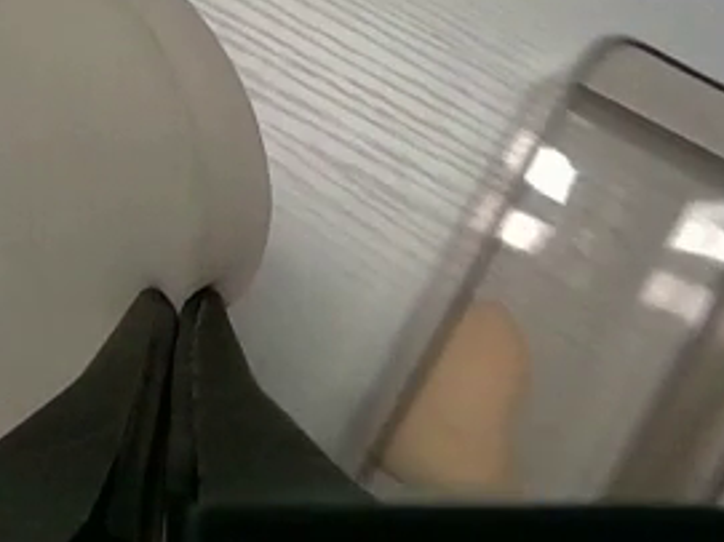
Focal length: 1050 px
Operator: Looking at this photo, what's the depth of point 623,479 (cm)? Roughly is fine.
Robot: 33
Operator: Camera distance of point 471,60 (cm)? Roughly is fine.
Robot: 32
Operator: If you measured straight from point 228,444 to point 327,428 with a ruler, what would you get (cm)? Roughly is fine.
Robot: 24
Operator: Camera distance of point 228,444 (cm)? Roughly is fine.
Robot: 9
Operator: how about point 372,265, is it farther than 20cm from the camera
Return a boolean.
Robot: true
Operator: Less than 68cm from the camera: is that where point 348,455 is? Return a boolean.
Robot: true
